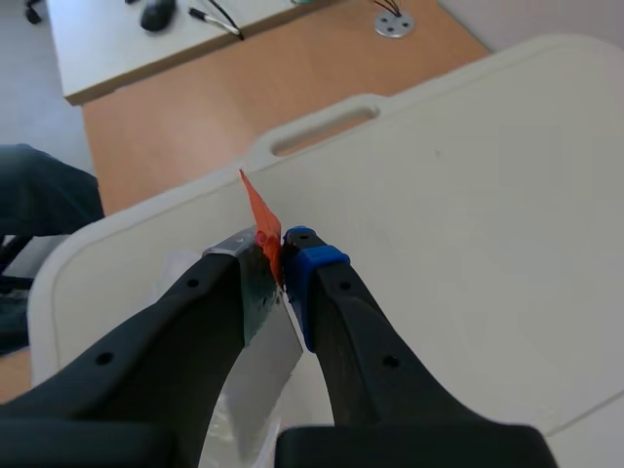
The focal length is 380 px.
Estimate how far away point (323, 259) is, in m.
0.101
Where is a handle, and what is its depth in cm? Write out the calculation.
Position in the image: (361, 107)
Opposite edges: (243, 160), (382, 97)
Size in pixels = sqrt((382 - 243)^2 + (160 - 97)^2) = 153 px
Real size: about 13.8 cm
Distance = focal length * real size / size in pixels = 380 * 13.8 / 153 = 34.3 cm
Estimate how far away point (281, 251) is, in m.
0.124
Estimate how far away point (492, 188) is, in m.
0.285
